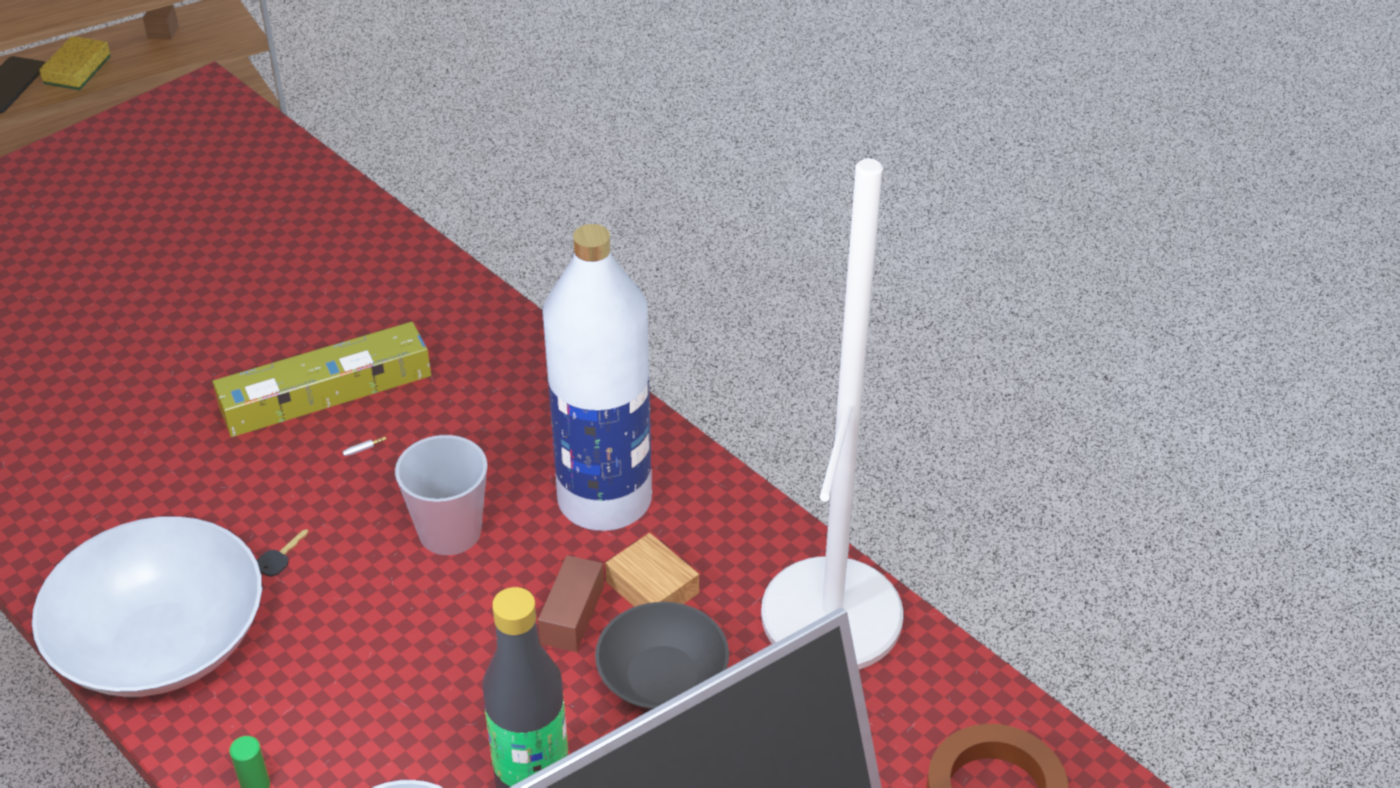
Which is the more distant of the point at <1071, 231> and the plug at pixel <362, 446>?

The point at <1071, 231>

How much distance separates the camera from the block at pixel <651, 574> in centimeters?

159 cm

Estimate the real-world distance between the plug at pixel <362, 446> and the block at pixel <651, 574>. (in centimeters)

33 cm

Between the bottle at pixel <599, 387> and the box at pixel <321, 378>, what's the distance in centimeters?

35 cm

So how far is the point at <770, 449> from the point at <362, 349> in centimeters?

102 cm

